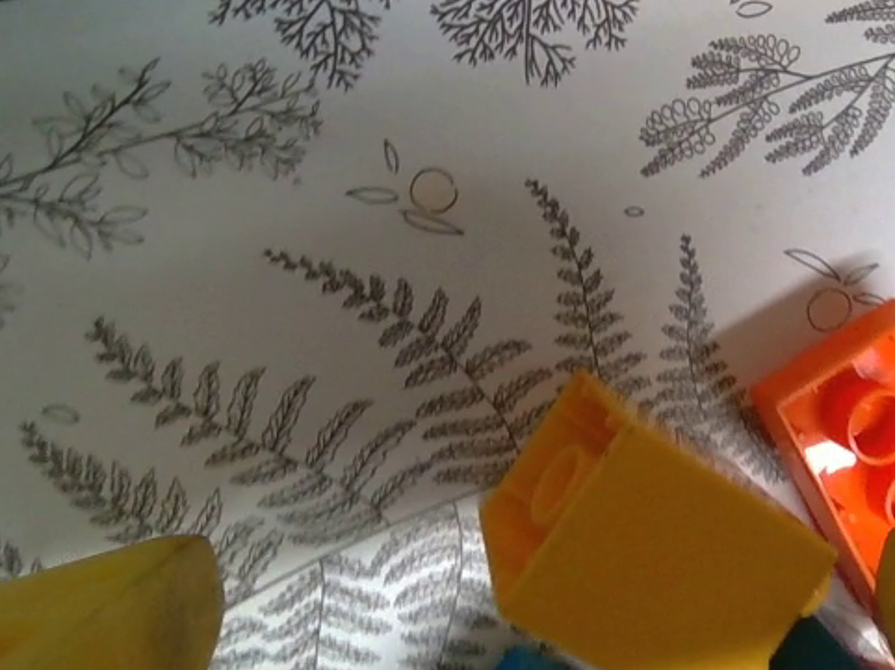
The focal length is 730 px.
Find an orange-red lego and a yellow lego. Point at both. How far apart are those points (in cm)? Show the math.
Orange-red lego: pixel (884, 438), depth ≈ 12.6 cm
Yellow lego: pixel (652, 550), depth ≈ 9.7 cm
Offset across the image ≈ 4.6 cm
Depth offset = 12.6 - 9.7 = 2.9 cm
Straight-line distance = √(offset across the image² + depth offset²) = √(4.6² + 2.9²) = 5.4 cm
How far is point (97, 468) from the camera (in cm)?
11.5
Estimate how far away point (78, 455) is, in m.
0.11
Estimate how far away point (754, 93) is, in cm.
12.3
